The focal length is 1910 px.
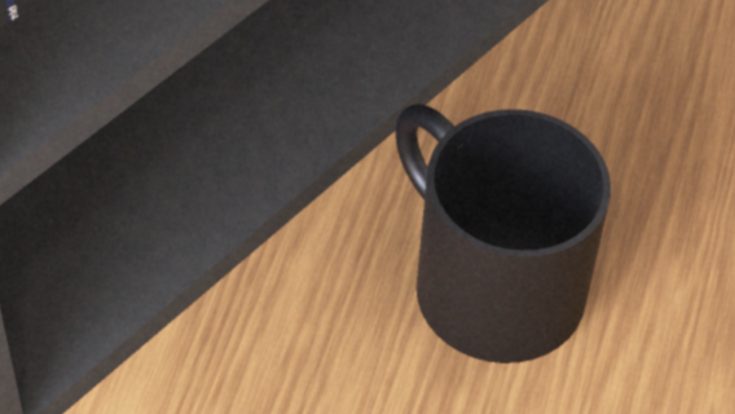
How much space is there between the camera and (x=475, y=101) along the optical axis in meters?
0.912

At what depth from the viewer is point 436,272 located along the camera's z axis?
2.624ft

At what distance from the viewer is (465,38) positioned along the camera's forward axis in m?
0.916

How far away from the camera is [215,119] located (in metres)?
0.881

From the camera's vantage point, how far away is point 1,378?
29.32 inches

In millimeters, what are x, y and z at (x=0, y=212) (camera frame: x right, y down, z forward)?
(-161, 2, 846)

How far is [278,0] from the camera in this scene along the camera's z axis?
3.038ft

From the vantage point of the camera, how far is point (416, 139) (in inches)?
33.21

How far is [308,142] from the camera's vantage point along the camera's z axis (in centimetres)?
87.5

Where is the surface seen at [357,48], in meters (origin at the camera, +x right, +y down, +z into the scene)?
(-0.005, -0.076, 0.910)

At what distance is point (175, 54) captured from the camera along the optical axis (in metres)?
0.705

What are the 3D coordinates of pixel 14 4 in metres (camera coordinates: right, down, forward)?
(-0.128, -0.074, 0.698)
